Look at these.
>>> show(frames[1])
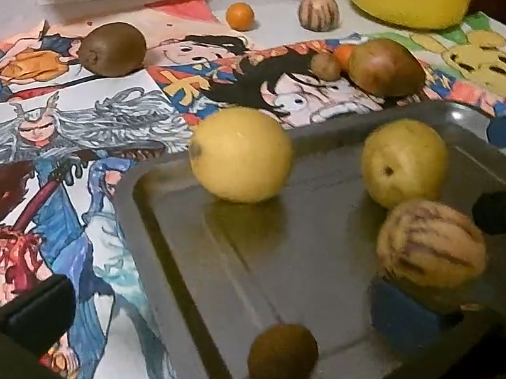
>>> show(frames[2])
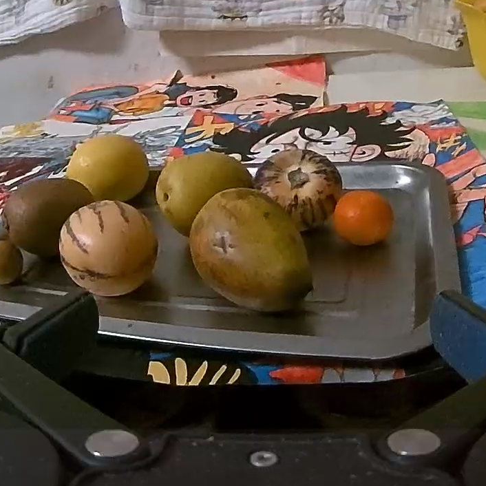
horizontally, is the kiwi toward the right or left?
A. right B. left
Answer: B.
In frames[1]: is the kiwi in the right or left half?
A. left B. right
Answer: A.
